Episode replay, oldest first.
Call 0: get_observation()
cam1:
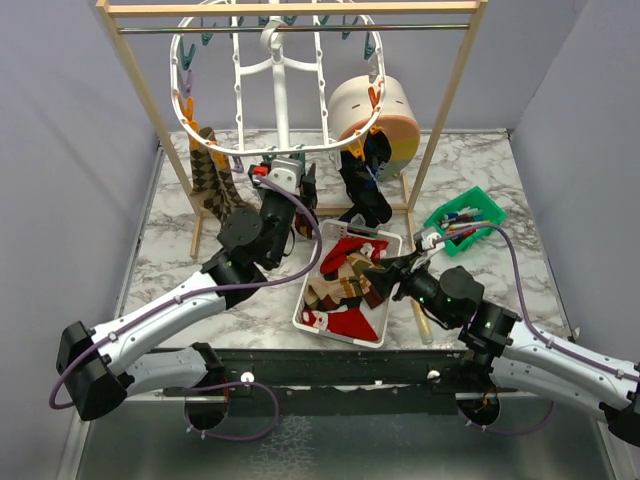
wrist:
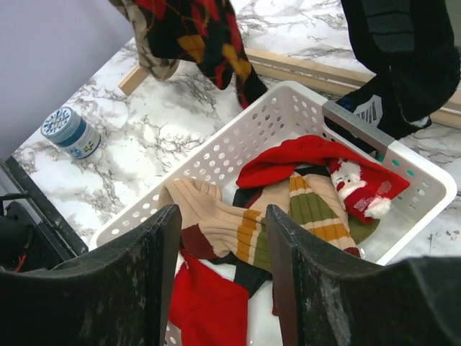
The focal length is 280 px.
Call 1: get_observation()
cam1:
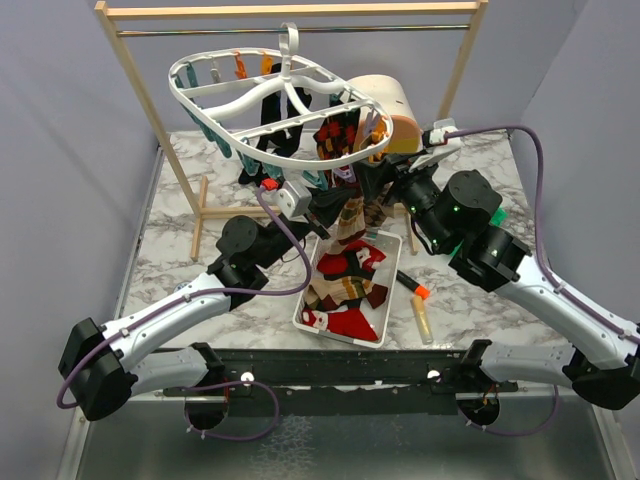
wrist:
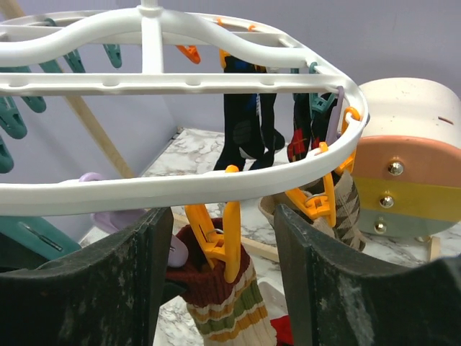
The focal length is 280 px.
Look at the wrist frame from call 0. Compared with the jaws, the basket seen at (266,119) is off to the right.
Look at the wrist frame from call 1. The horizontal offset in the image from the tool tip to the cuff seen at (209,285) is 0.4 inches left.
